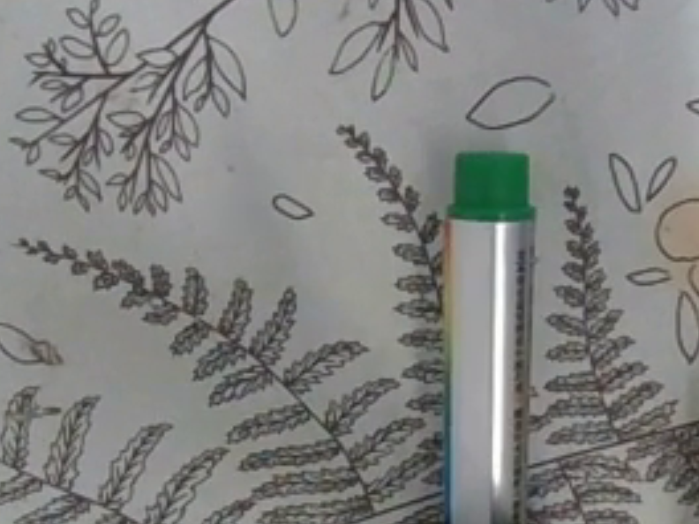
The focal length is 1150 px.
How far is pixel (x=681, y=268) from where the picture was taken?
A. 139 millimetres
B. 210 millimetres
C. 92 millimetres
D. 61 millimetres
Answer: A.
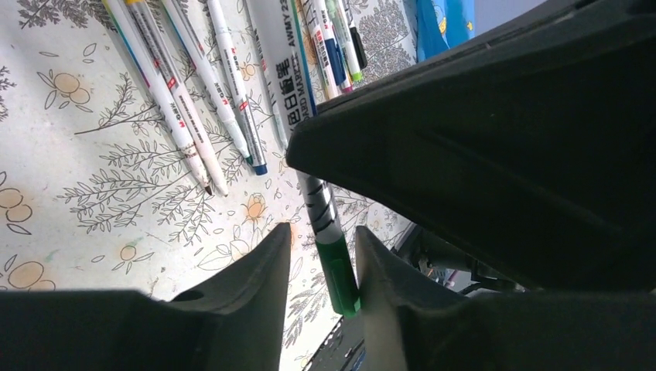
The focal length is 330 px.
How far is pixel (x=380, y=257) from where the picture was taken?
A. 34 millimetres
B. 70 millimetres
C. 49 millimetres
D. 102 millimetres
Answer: D.
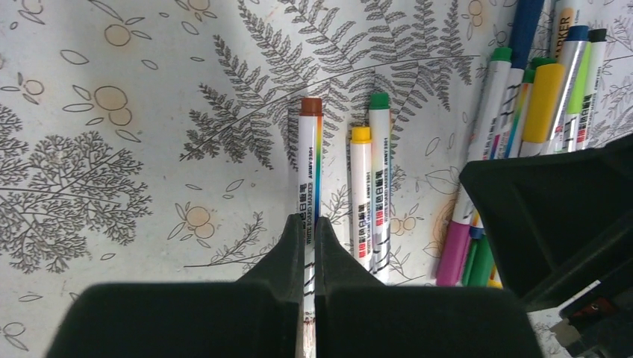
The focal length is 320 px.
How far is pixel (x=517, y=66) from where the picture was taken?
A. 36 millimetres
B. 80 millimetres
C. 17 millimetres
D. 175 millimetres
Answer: D.
